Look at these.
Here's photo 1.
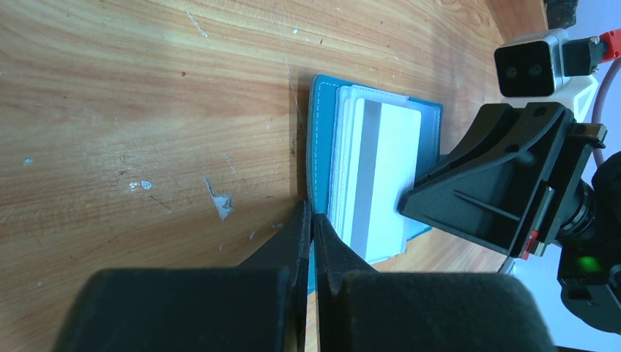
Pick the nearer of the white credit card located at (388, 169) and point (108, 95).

Point (108, 95).

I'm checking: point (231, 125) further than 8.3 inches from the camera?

No

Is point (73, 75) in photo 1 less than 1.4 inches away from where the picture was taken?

No

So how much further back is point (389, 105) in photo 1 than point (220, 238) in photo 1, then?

by 2.1 inches

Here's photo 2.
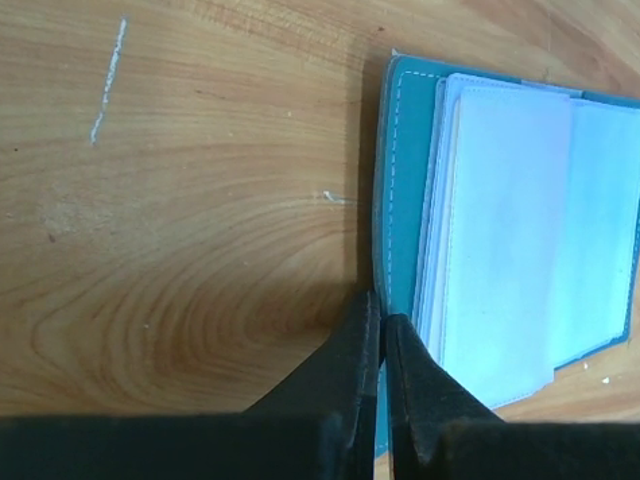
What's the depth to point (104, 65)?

Looks like 4.1 inches.

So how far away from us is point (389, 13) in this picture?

Approximately 5.6 inches.

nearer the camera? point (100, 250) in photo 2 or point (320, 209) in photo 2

I'd say point (100, 250) in photo 2.

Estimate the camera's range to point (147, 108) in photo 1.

Around 3.8 inches.

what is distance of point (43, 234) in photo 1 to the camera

The depth is 3.2 inches.

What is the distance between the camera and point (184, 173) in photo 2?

It's about 4.6 inches away.

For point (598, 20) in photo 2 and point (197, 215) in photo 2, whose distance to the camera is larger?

point (598, 20) in photo 2

